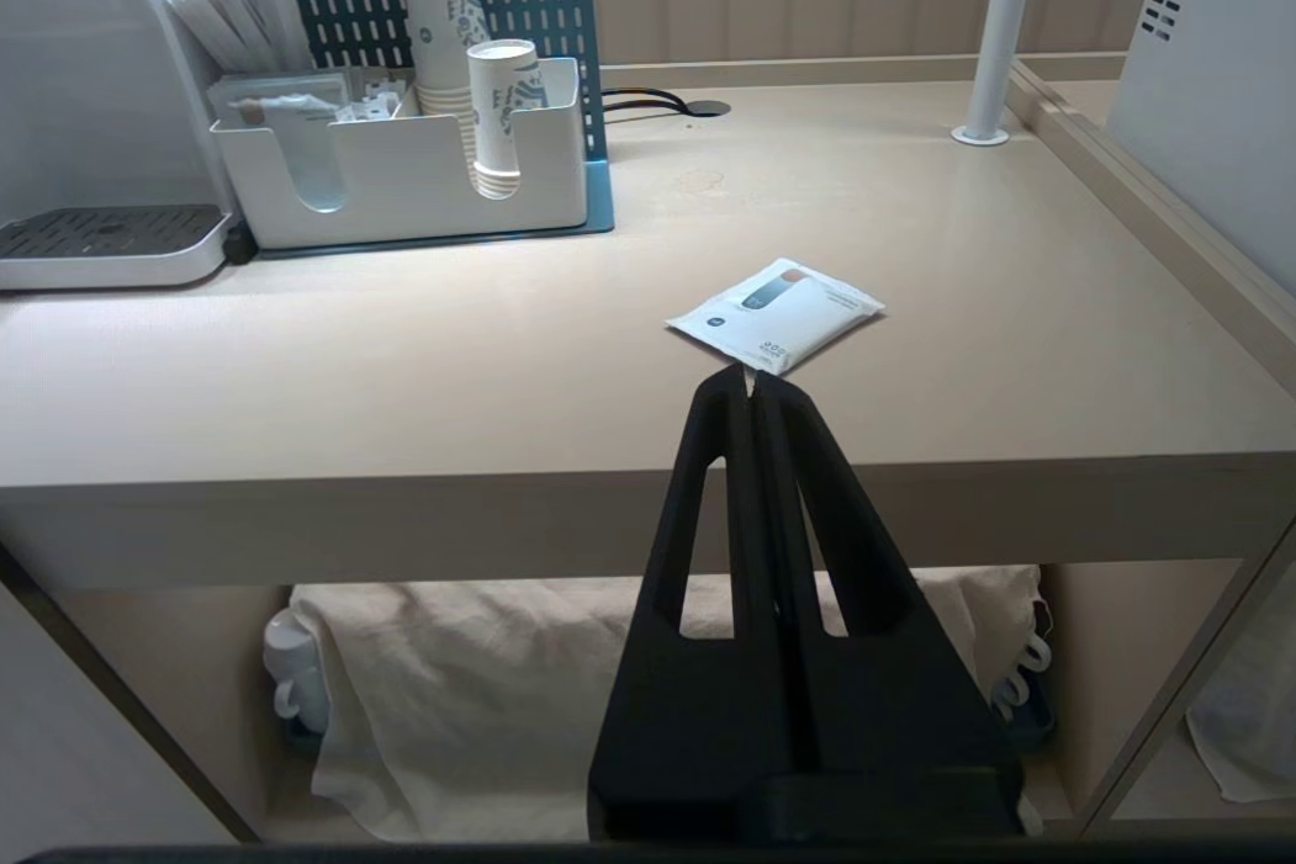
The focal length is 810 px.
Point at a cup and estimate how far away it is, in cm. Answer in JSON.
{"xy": [507, 73], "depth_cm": 61.1}
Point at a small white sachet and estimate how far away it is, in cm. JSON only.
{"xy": [792, 307], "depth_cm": 56.9}
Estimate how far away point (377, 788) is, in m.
0.802
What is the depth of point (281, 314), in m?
0.594
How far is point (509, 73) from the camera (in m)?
0.611
